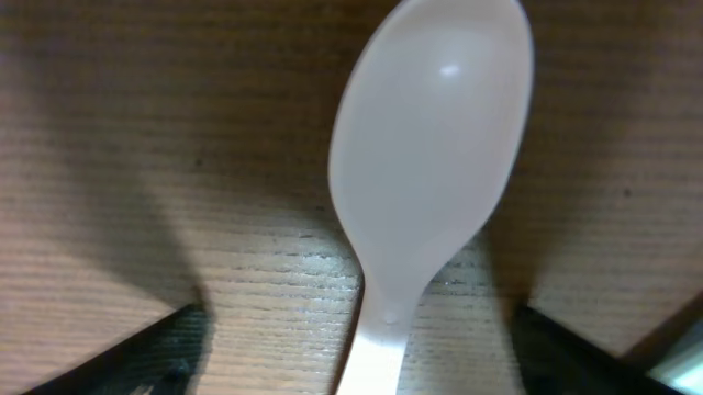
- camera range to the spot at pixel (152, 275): 9 cm.
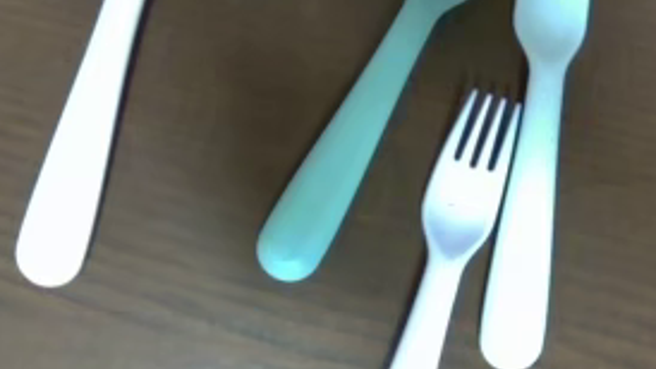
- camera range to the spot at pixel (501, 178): 27 cm.
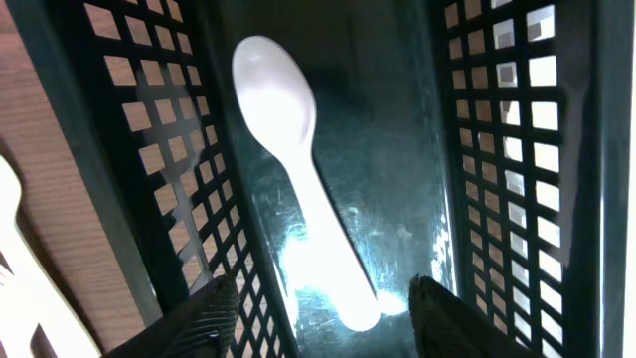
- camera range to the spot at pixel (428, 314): 8 cm.
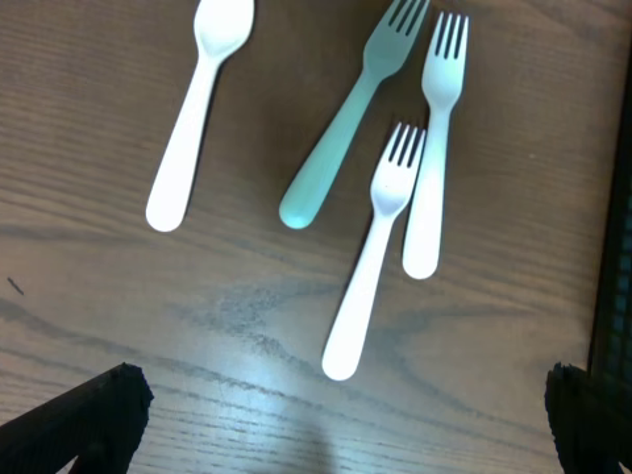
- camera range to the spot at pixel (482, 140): 27 cm.
